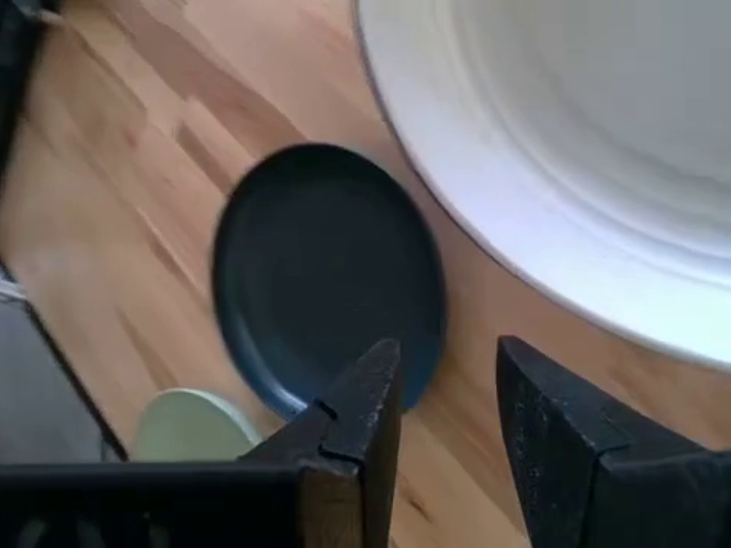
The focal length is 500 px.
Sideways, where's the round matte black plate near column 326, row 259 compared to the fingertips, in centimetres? Roughly 6.6cm left.
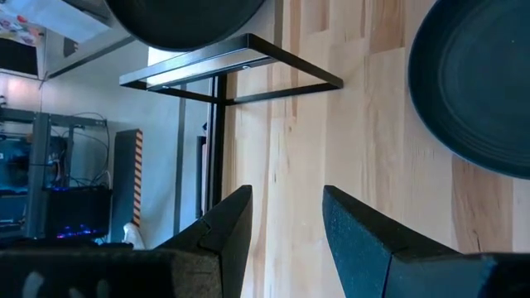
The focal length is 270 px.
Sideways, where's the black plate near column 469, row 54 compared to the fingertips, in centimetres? Roughly 18.1cm right.
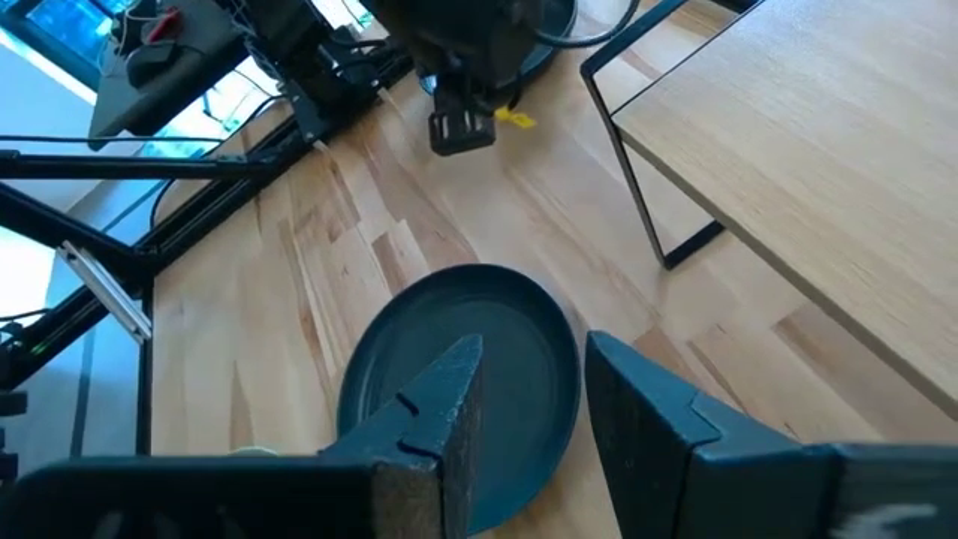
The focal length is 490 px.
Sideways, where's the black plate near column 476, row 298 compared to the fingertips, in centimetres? Roughly 2.2cm left.
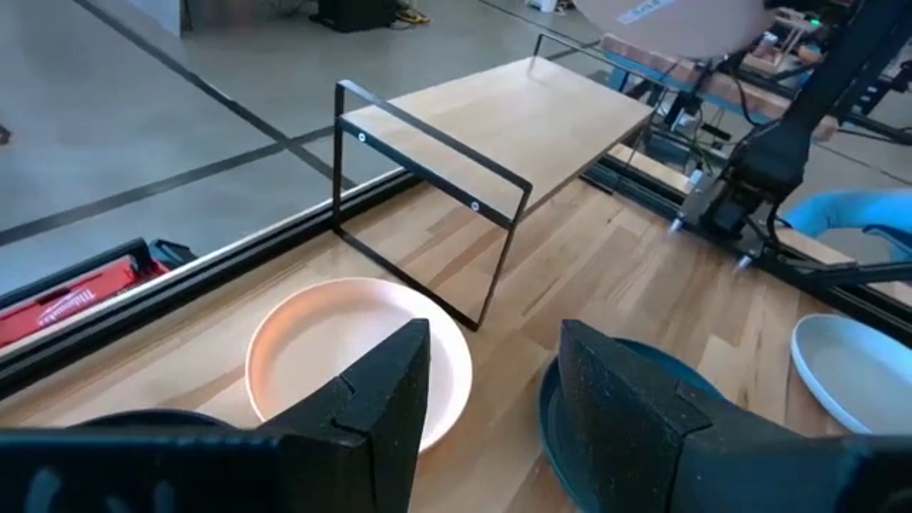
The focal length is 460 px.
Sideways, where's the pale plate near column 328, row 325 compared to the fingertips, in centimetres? Roughly 13.4cm left.
